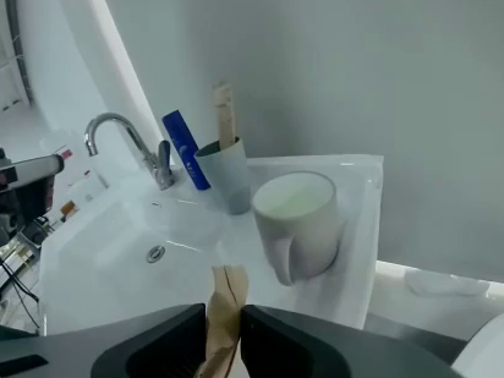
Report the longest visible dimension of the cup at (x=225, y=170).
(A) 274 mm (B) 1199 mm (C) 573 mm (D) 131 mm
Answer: (D)
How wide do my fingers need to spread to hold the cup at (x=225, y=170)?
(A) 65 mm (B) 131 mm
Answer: (A)
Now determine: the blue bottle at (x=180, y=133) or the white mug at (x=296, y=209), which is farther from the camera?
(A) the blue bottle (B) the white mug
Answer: (A)
